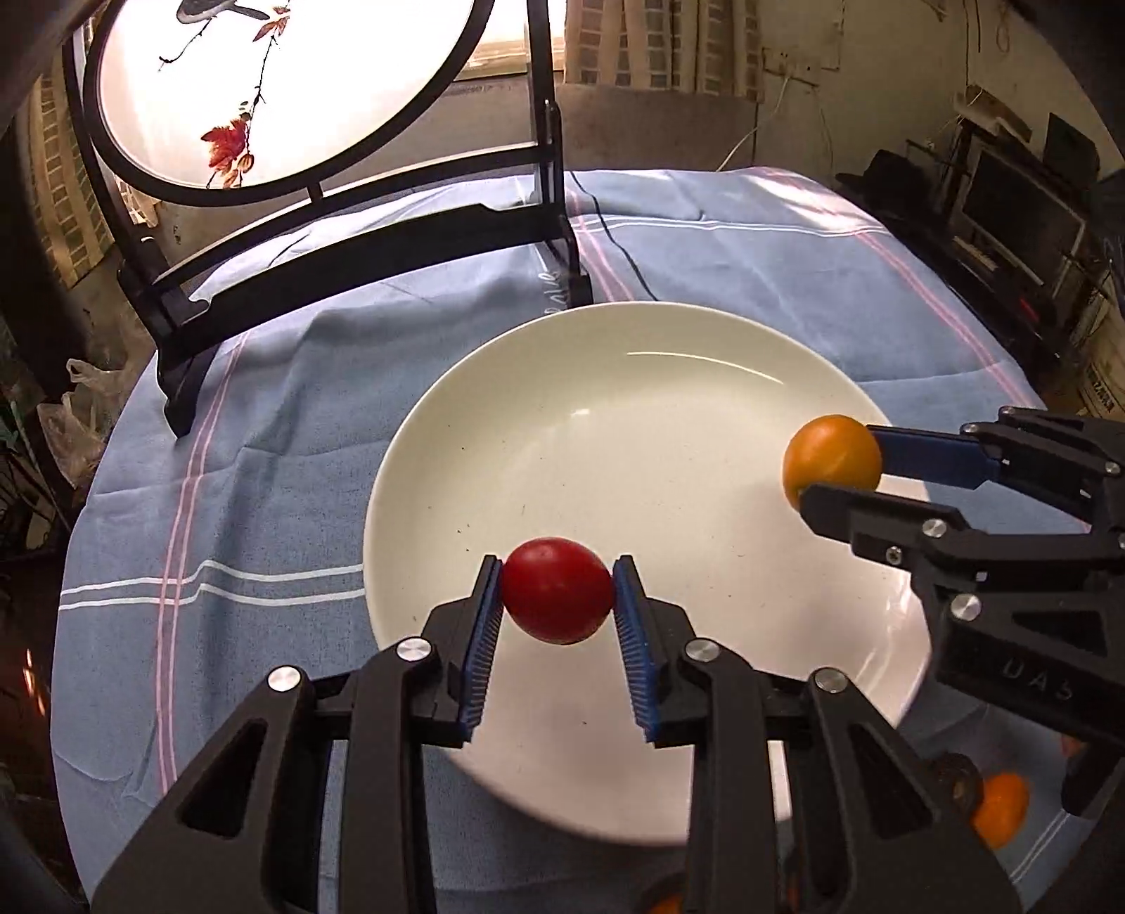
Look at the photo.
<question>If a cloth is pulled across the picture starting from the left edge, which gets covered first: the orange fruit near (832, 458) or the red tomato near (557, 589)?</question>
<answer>The red tomato.</answer>
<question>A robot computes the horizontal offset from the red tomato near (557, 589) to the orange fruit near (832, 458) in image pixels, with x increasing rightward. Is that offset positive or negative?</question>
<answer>Positive.</answer>
